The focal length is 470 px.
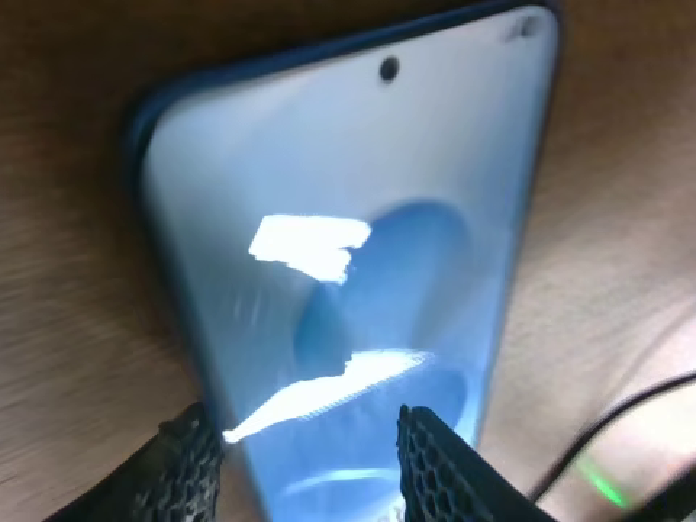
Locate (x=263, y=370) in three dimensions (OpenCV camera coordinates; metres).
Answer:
(-0.016, 0.021, 0.088)

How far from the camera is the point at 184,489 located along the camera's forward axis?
6.9cm

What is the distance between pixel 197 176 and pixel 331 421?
0.231 feet

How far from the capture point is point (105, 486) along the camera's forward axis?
58 millimetres

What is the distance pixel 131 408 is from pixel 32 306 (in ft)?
0.097

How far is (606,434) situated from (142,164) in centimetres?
28.6

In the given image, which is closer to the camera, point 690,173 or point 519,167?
point 519,167

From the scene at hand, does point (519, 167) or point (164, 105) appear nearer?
point (164, 105)

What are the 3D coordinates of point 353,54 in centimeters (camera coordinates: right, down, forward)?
(0.1, -2.9, 6.7)

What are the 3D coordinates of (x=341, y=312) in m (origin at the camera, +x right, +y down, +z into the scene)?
(-0.001, 0.010, 0.093)

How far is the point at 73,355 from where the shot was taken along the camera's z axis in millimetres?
76

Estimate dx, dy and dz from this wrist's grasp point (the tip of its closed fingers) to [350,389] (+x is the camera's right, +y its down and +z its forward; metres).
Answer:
(0.007, -0.004, 0.013)

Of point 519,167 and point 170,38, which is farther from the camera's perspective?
point 519,167

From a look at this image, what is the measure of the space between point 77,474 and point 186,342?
35mm

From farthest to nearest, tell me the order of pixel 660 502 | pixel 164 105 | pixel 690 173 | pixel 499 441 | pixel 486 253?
1. pixel 660 502
2. pixel 499 441
3. pixel 690 173
4. pixel 486 253
5. pixel 164 105

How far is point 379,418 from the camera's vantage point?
12.3cm

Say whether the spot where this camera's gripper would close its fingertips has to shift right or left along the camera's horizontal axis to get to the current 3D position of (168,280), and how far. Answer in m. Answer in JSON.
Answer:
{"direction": "left", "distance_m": 0.021}

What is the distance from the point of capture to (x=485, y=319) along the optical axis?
0.427 feet

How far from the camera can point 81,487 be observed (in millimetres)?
91

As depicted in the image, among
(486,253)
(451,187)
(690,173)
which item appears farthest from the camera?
(690,173)

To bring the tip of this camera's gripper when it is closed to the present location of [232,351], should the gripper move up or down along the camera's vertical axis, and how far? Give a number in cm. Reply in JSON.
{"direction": "up", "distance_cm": 1.8}

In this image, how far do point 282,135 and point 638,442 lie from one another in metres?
0.343

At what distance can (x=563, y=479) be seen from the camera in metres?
0.268

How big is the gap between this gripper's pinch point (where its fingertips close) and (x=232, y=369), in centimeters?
2.3

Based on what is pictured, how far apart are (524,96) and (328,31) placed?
0.141 feet

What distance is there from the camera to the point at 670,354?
24.7 cm

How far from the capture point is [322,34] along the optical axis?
0.070 meters
